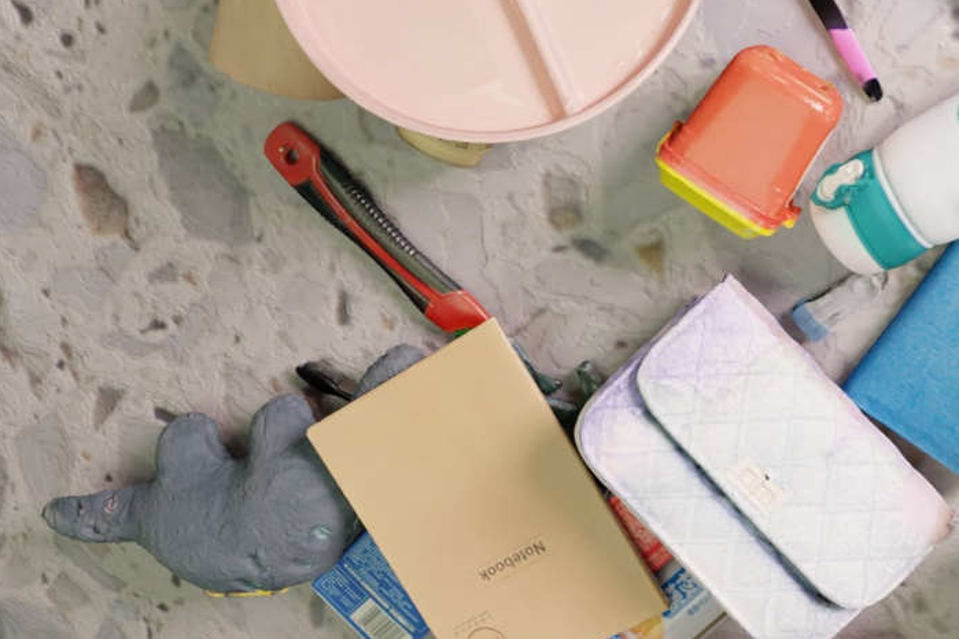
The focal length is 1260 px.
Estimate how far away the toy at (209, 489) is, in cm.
87.9
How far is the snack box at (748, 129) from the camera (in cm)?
65.4
